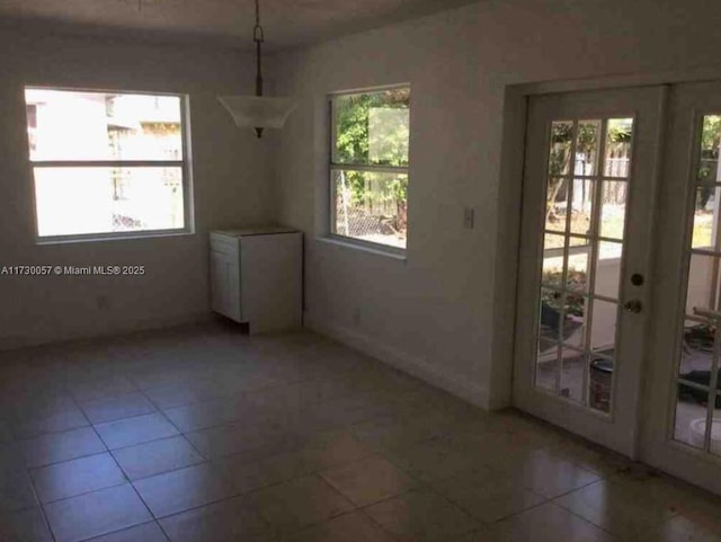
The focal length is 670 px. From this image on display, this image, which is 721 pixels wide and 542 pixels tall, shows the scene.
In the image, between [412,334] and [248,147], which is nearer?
[412,334]

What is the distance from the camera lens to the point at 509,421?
12.6 feet

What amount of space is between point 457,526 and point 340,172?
3.27m

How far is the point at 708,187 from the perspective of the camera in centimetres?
291

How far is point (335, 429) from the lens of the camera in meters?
3.70

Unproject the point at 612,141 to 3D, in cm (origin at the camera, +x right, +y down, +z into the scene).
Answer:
(124, -64, 328)

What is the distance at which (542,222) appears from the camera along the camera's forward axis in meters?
3.70

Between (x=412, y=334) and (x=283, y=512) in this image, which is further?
(x=412, y=334)

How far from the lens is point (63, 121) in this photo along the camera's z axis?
5.16 m

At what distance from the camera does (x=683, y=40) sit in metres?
2.83

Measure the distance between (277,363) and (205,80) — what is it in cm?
247

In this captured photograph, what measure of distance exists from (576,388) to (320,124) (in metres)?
2.94

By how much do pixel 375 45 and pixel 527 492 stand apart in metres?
3.09

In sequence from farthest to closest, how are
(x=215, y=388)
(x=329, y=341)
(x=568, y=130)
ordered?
(x=329, y=341) → (x=215, y=388) → (x=568, y=130)

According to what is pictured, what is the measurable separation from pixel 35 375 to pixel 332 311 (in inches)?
87.6

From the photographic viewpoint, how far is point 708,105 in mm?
2871

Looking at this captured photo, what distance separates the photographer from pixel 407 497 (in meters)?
2.99

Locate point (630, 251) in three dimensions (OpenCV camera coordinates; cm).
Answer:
(131, -9, 324)

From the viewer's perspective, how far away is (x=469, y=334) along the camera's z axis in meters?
4.08

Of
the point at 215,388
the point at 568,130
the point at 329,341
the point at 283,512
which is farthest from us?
the point at 329,341

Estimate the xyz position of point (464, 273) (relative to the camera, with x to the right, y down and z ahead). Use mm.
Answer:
(635, 14, 4062)

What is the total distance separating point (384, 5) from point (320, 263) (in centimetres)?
228

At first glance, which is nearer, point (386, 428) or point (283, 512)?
point (283, 512)
